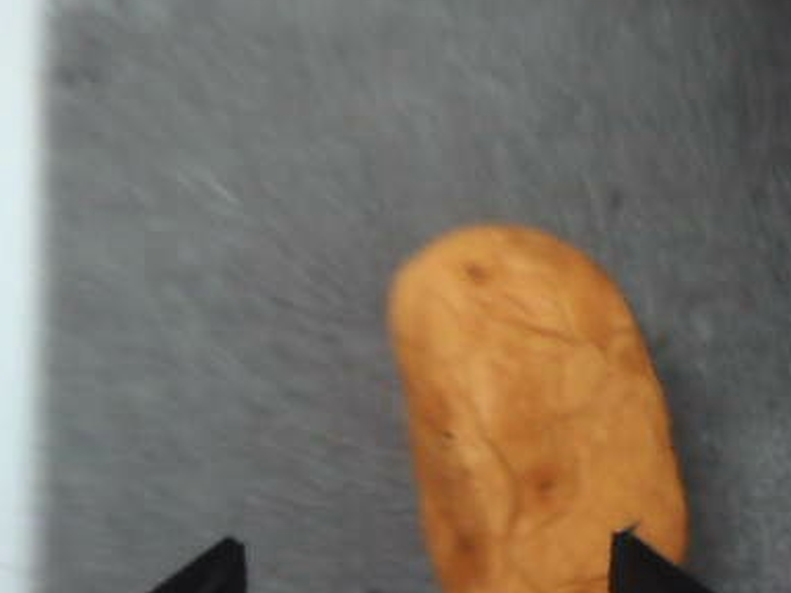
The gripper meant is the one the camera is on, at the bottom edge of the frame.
**teleop check: sideways distance from claw to the potato at (533, 441) in cm? Digits only. Count right as positive.**
1.9

**What's the along-axis gap between the gripper tips and the potato at (533, 441) in cm? Digits only.**
4.8

